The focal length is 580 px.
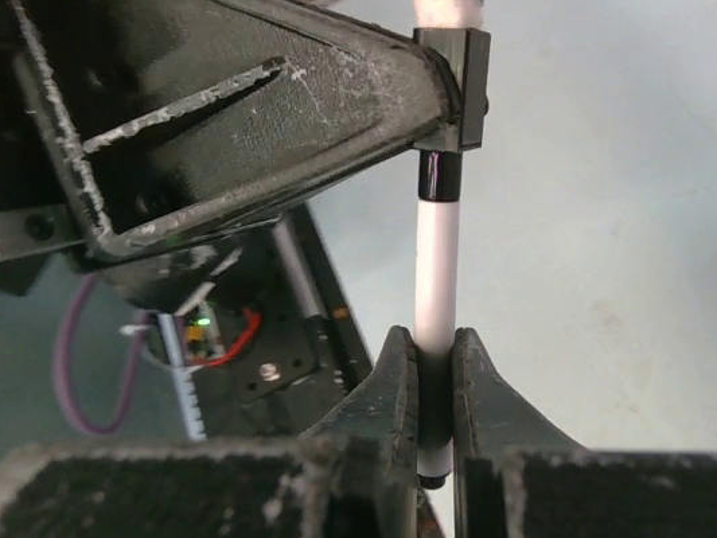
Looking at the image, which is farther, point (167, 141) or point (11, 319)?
point (11, 319)

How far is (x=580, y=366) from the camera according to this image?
1.249 ft

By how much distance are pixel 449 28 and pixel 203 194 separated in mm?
66

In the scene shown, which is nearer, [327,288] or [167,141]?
[167,141]

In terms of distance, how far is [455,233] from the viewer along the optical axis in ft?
0.400

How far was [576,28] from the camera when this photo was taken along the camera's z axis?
1.533 ft

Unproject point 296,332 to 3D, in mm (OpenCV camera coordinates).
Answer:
(-46, 49, 458)

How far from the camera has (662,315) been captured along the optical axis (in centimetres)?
37.1

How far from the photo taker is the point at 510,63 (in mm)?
479

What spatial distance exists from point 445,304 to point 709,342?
31.7 centimetres

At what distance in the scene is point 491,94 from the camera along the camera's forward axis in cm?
47.6

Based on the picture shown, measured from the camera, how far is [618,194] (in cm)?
40.9

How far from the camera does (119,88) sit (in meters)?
0.141

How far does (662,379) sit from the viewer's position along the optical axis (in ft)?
1.176

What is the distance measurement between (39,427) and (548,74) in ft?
1.706

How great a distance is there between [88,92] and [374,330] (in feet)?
1.083

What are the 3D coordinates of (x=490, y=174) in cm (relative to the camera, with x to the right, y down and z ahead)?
(10.6, -7.6, 45.3)

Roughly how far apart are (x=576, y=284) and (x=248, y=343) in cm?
25.5

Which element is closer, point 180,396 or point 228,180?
point 228,180

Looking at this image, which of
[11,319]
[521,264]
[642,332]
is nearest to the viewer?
[642,332]

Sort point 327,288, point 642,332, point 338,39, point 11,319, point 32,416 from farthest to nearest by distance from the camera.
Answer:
point 11,319 > point 32,416 > point 327,288 > point 642,332 > point 338,39

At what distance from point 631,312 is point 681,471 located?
0.388 m

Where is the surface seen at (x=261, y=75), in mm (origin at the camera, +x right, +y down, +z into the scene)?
(-19, -39, 121)
